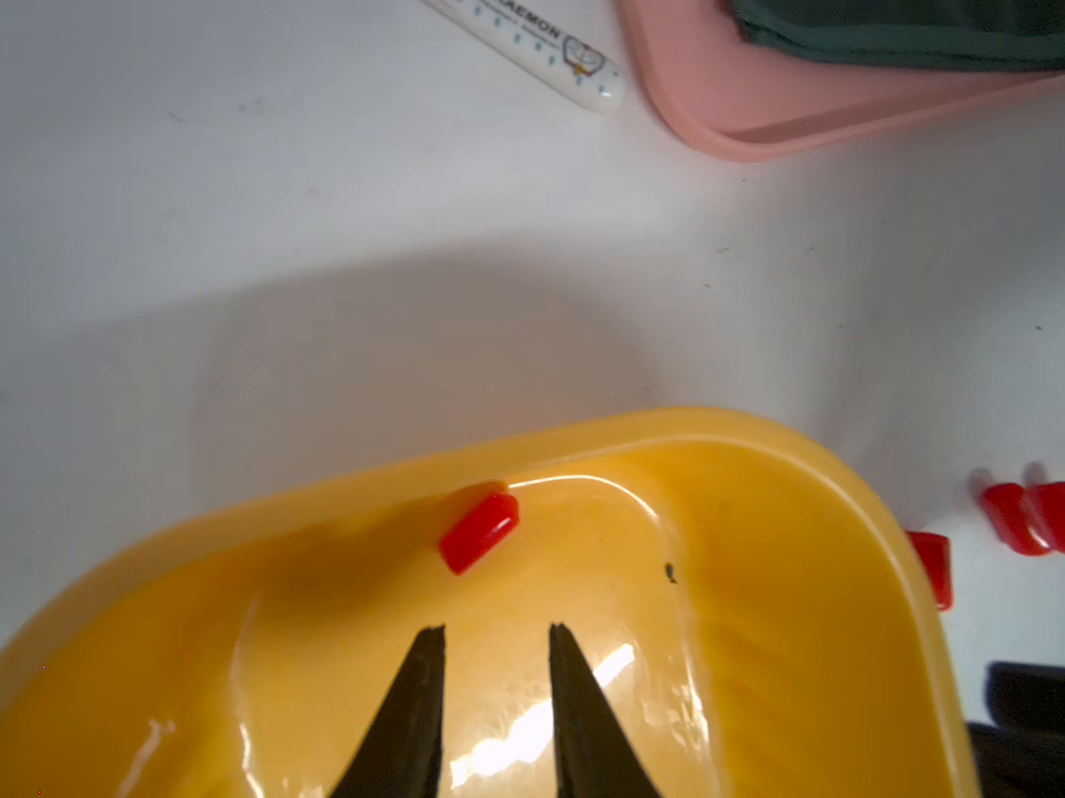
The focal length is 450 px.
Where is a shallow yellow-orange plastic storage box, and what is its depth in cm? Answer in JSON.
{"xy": [198, 676], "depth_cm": 11.2}
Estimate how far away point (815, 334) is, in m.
0.150
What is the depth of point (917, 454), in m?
0.154
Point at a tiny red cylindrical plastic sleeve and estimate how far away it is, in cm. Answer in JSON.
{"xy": [492, 518], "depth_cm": 12.5}
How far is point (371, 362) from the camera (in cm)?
13.0
